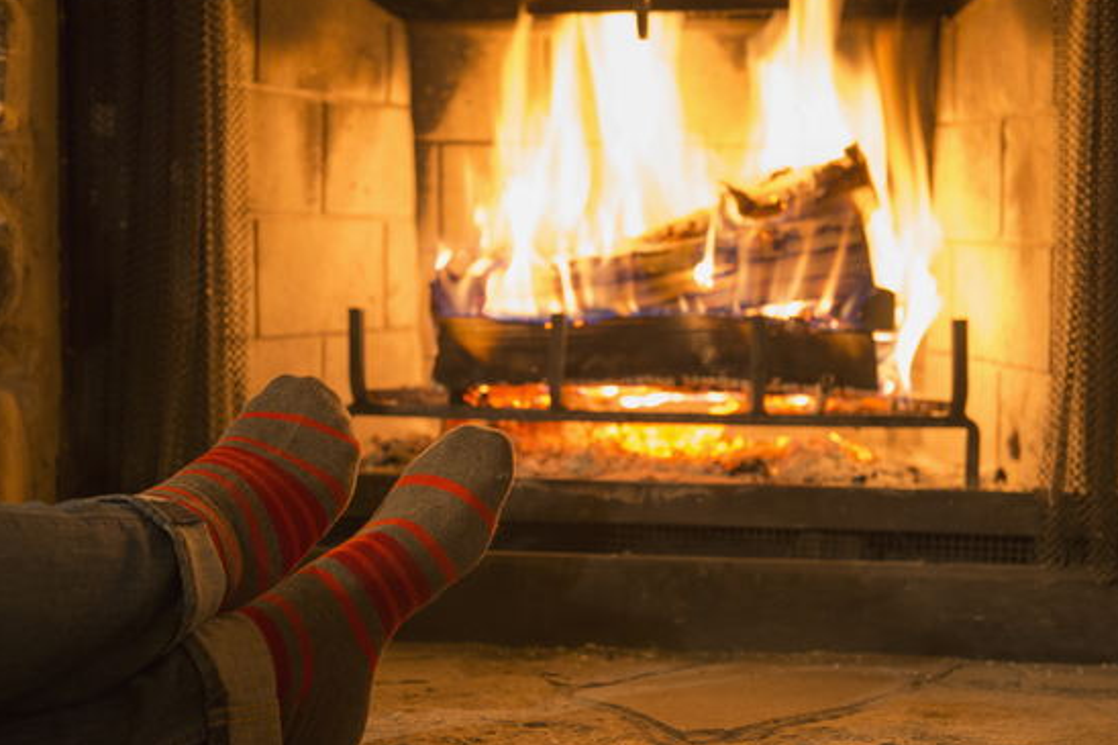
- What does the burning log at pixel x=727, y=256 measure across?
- Looks like 0.12 m.
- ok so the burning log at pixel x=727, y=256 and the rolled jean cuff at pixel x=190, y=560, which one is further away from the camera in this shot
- the burning log
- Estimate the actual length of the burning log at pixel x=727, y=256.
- Somewhere around 0.42 m.
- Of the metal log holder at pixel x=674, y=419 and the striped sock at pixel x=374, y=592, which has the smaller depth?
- Looks like the striped sock.
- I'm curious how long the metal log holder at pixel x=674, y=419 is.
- It's about 0.56 m long.
